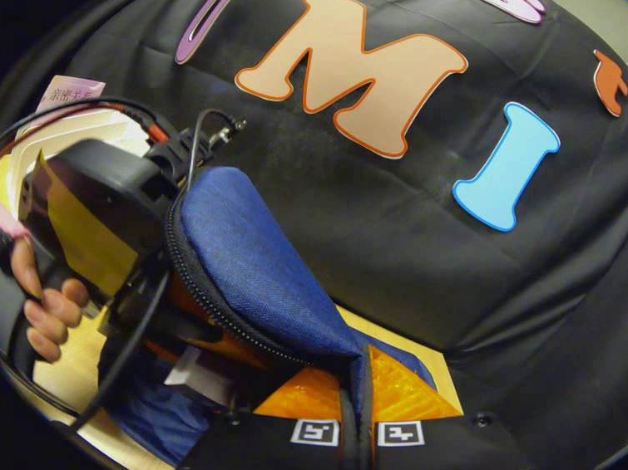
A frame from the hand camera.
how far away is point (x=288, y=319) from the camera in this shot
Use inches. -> 4.1in.
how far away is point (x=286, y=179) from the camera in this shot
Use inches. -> 19.8in.
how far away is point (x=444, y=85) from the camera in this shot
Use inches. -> 14.2in.
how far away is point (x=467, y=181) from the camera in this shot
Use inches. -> 16.7in.
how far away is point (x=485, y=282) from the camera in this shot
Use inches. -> 18.7in.
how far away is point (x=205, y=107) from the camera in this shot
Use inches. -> 19.0in.
